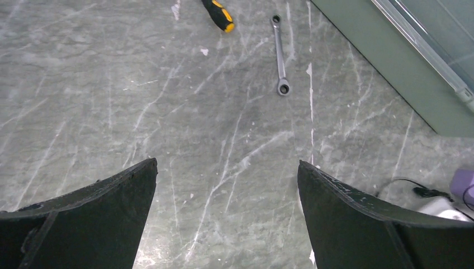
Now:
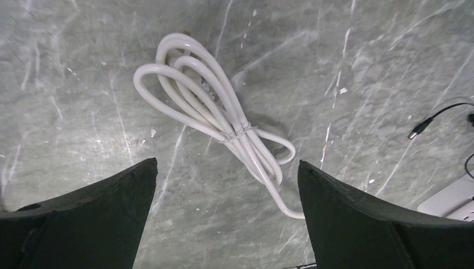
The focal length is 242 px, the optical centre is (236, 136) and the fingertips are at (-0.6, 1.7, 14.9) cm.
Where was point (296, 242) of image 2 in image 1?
out of view
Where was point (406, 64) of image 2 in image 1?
[358, 149]
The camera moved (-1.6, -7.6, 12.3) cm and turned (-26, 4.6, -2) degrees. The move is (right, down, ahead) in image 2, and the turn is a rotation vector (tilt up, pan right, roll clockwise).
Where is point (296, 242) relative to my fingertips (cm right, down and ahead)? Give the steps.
Same point in image 1: out of view, so can't triangulate
Estimated depth: about 33.1 cm
Right of the camera = (x - centre x) * depth / focal length = (296 - 236) * 33.1 / 242 = 8.2 cm
Down from the camera = (y - centre y) * depth / focal length = (242 - 136) * 33.1 / 242 = 14.5 cm
From the fingertips = (right, down, depth) - fingertips = (8.2, 14.5, 33.1) - (-0.6, 1.7, 14.9) = (8.8, 12.8, 18.2) cm
Between the fingers? no
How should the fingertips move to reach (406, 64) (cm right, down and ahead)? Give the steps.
Same point in image 1: (358, 149)
Lens distortion: small
With the camera's turn undone = (358, 149) rotated by (26, -4.6, 2) degrees = (344, 40)
Disparity in x = 344 - 406 = -62 px
Pixels from centre = 344 - 236 = 108 px
Depth = (focal length * move right - pixels from centre * move ahead) / disparity = (242 * (-1.6) - 108 * 12.3) / (-62) = (-387.2 - 1328.4) / (-62) = -1715.6 / (-62) = 27.7 cm
Right of the camera: about 19.7 cm
Down from the camera: about -8.3 cm
From the fingertips = (right, down, depth) - fingertips = (19.7, -8.3, 27.7) - (-0.6, 1.7, 14.9) = (20.3, -10.0, 12.8) cm
Between the fingers? no
